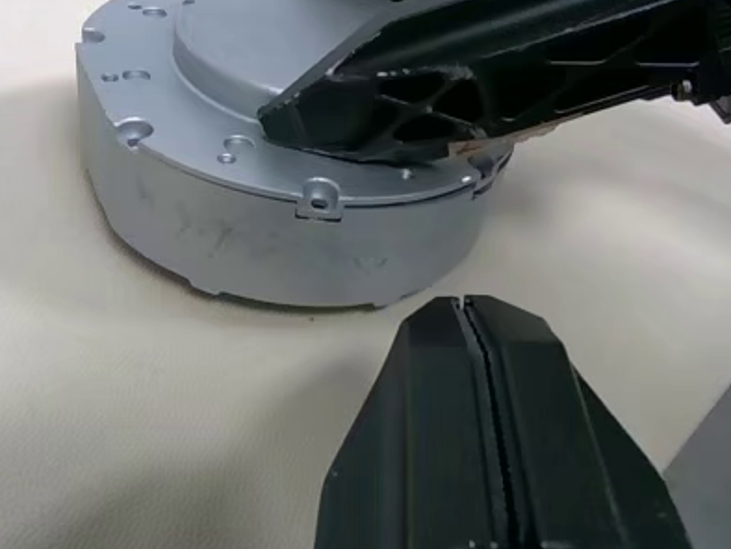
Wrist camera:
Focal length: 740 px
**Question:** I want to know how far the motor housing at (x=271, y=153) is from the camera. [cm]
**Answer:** 12.2

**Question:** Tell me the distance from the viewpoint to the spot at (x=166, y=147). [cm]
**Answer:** 11.9

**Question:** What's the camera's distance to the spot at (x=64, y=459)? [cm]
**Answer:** 11.0

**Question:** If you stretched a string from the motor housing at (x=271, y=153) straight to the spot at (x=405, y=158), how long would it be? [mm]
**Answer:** 22

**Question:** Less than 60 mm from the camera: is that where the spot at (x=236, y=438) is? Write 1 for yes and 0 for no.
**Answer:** 0

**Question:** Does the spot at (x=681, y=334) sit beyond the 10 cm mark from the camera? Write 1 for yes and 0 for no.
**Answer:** 1

